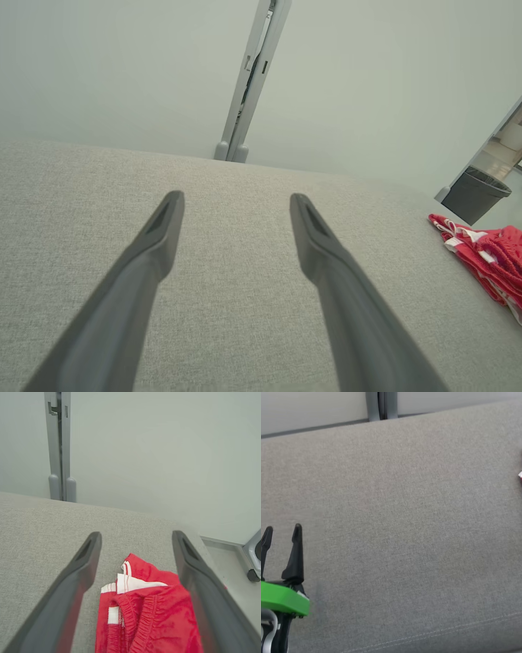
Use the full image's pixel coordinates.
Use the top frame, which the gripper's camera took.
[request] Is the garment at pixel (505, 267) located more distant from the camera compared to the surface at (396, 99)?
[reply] no
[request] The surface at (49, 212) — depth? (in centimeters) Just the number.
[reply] 25
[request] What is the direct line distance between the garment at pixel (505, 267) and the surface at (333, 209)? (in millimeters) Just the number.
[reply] 264
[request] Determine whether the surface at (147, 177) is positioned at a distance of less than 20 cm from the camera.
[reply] no
